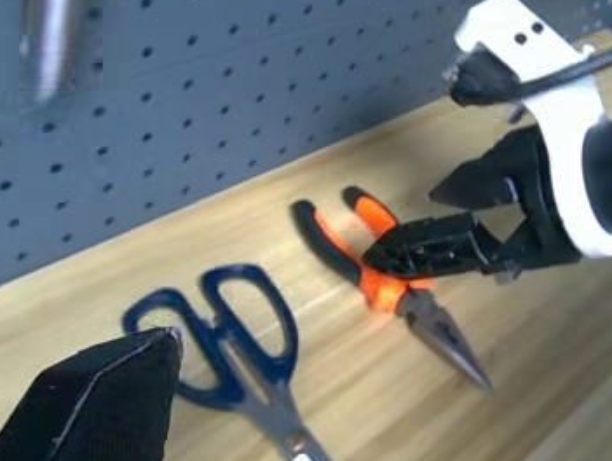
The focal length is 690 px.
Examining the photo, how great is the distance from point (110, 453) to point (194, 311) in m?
0.284

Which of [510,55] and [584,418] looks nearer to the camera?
[510,55]

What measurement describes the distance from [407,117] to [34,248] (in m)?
0.275

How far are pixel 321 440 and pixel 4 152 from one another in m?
0.194

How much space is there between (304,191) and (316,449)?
0.180 metres

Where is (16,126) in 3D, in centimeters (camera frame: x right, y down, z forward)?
(-12.4, -4.4, 30.8)

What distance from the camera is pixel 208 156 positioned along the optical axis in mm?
403

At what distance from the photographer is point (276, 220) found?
1.376 ft

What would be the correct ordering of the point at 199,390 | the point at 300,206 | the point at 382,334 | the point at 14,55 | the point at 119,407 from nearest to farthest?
1. the point at 119,407
2. the point at 14,55
3. the point at 199,390
4. the point at 382,334
5. the point at 300,206

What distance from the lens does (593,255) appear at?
0.297m

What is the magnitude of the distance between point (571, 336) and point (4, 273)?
31.1cm

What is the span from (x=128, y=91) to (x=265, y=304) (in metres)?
0.129

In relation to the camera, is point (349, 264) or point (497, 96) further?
point (349, 264)

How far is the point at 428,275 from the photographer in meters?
0.359

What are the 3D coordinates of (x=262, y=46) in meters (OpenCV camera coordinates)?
(-0.023, -0.097, 0.373)

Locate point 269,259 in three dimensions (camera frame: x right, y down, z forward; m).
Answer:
(-0.021, 0.017, 0.397)

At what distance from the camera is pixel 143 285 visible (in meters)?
0.373

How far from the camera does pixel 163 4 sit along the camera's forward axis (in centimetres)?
31.7

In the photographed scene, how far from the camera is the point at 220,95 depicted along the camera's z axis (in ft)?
1.237

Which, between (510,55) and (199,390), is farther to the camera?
(199,390)

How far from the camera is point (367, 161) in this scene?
469mm

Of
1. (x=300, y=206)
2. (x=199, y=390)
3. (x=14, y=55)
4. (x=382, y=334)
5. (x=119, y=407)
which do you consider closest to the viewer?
(x=119, y=407)

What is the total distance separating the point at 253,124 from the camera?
1.345 feet
